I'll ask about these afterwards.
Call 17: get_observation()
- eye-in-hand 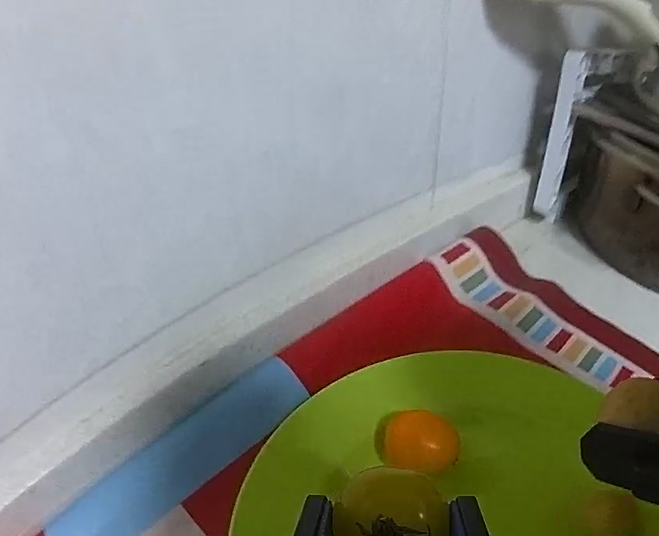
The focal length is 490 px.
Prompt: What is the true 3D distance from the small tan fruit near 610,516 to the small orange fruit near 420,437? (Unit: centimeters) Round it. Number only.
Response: 10

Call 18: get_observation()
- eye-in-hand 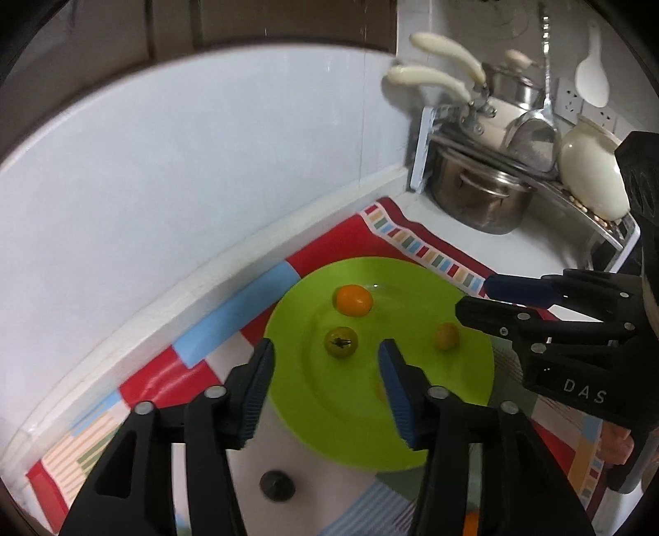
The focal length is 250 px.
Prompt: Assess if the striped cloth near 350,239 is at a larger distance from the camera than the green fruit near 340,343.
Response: Yep

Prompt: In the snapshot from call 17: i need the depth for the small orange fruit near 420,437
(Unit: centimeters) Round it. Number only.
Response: 20

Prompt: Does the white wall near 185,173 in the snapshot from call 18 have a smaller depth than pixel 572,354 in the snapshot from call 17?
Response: Yep

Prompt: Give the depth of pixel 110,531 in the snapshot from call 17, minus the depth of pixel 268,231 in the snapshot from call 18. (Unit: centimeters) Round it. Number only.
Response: -8

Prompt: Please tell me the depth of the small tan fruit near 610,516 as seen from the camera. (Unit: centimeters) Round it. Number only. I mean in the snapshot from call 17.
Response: 17

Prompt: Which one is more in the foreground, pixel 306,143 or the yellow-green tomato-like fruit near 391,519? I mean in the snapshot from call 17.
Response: yellow-green tomato-like fruit near 391,519

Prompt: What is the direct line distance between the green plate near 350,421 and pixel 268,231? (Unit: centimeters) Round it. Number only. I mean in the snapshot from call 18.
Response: 21

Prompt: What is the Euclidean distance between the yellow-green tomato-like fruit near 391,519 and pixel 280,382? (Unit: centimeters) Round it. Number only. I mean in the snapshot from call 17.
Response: 16

